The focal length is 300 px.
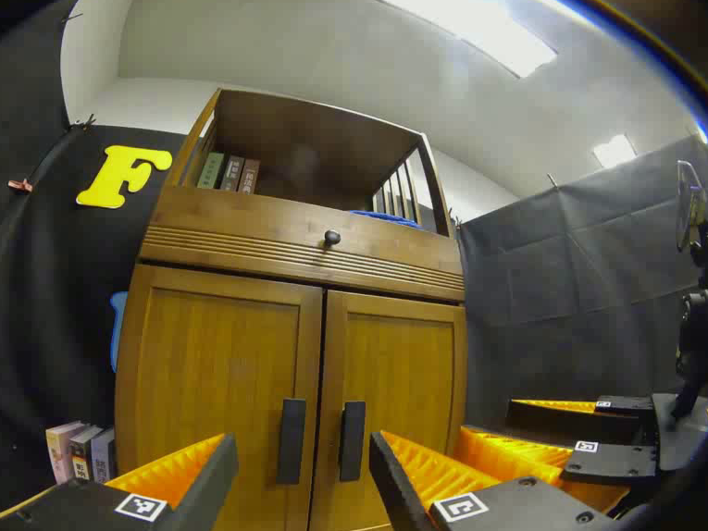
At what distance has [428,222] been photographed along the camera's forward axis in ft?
4.099

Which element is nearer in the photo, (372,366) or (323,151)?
(372,366)

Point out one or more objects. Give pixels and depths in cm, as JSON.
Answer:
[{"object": "wooden double-door shoe cabinet", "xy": [296, 365], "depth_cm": 38.7}, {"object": "small round knob", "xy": [331, 237], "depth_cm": 47.0}]

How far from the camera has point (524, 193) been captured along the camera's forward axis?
2.654 metres

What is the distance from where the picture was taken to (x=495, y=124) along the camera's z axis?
1948 millimetres

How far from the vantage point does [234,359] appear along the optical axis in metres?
0.356

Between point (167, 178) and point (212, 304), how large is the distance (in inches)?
11.25

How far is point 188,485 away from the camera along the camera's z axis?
67 millimetres

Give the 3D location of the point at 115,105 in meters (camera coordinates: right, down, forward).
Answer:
(-1.519, -1.342, 1.238)

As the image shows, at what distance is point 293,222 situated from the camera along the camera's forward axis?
477 mm

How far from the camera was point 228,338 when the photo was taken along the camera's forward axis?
36.4 centimetres

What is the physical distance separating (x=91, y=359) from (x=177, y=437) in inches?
20.46

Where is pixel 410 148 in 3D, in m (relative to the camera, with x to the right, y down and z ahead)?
(0.190, -0.421, 0.866)

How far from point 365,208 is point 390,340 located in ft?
2.393

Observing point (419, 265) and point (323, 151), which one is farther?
point (323, 151)

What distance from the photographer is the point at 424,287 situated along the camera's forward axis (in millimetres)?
525

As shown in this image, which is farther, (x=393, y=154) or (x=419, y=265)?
(x=393, y=154)

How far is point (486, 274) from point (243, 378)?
4.490 ft
